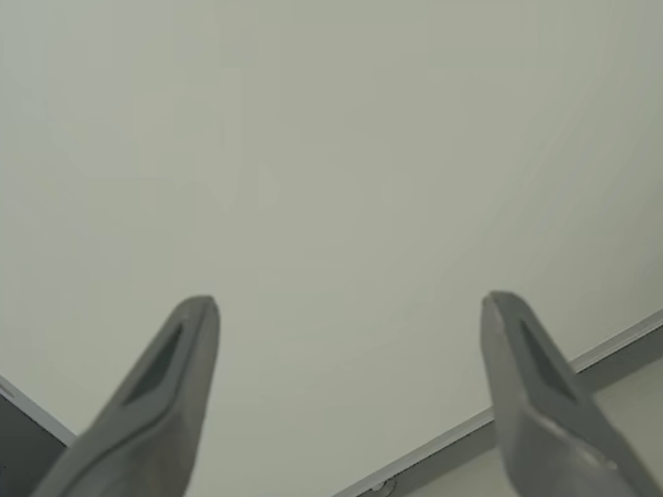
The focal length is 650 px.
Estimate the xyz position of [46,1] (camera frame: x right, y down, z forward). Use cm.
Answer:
(-27.6, -23.9, 63.3)

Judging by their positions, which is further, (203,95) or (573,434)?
(203,95)

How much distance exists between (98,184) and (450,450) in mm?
616

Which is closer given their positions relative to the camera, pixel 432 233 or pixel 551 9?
pixel 551 9

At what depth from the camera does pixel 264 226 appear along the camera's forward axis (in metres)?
0.73

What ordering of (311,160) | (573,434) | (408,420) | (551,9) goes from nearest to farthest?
1. (573,434)
2. (551,9)
3. (311,160)
4. (408,420)

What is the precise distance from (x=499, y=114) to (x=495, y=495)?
19.02 inches

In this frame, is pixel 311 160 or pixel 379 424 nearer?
pixel 311 160

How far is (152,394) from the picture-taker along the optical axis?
8.5 cm

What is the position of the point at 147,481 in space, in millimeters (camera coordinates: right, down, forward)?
(-23, 29, 79)

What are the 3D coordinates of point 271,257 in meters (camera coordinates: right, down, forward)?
(-0.069, 0.010, 0.749)

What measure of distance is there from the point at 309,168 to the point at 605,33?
1.066 feet

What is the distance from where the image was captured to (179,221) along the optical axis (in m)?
0.73

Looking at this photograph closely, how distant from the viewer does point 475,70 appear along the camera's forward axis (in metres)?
0.65

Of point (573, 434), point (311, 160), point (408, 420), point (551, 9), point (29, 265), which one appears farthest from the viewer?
point (408, 420)

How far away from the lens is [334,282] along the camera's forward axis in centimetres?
76.0

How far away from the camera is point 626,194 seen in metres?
0.70

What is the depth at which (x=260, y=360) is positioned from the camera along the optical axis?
0.81 m

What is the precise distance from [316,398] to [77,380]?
311mm

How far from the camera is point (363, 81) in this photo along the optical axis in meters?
0.66

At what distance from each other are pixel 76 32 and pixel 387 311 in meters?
0.45

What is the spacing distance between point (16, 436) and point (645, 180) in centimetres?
165.6

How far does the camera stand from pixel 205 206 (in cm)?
72.4
